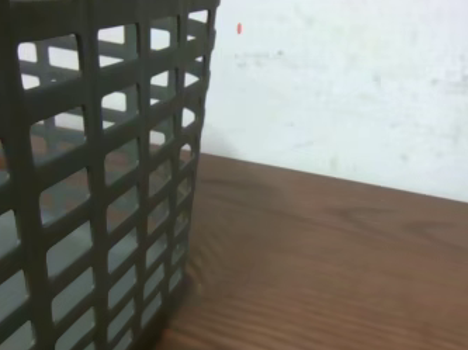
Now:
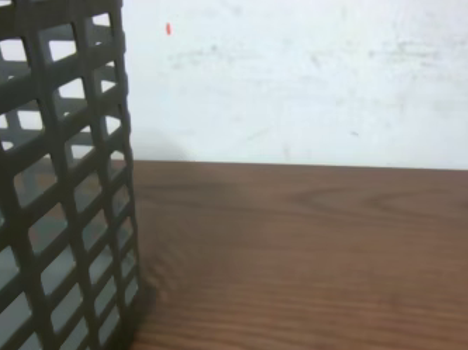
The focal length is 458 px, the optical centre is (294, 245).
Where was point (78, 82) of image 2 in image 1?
[169, 72]
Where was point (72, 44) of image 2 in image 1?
[168, 35]
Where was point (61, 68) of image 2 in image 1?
[161, 57]
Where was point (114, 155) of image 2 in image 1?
[185, 147]
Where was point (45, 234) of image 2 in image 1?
[119, 213]
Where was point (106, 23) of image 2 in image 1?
[203, 19]
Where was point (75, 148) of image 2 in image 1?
[152, 134]
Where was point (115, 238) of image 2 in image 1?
[173, 226]
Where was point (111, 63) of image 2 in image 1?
[200, 59]
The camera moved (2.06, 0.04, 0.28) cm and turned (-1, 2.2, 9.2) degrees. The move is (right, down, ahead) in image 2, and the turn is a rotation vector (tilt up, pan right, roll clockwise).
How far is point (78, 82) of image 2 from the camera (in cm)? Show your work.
Match in image 1: (169, 72)
Lens distortion: small
Corrected for the turn = (169, 72) rotated by (1, -2.2, -9.2) degrees = (122, 85)
Disparity in x = 122 - 78 = 44 px
Pixels from centre = 122 - 294 = -172 px
Depth = (focal length · move right - pixels from centre · move ahead) / disparity = (458 · 2.06 - (-172) · 0.28) / 44 = (943.48 - (-48.16)) / 44 = 991.64 / 44 = 22.5 cm
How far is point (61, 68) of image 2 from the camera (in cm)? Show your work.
Match in image 1: (161, 57)
Lens distortion: small
Corrected for the turn = (161, 57) rotated by (1, -2.2, -9.2) degrees = (111, 71)
Disparity in x = 111 - 61 = 50 px
Pixels from centre = 111 - 294 = -183 px
Depth = (focal length · move right - pixels from centre · move ahead) / disparity = (458 · 2.06 - (-183) · 0.28) / 50 = (943.48 - (-51.24)) / 50 = 994.72 / 50 = 19.9 cm
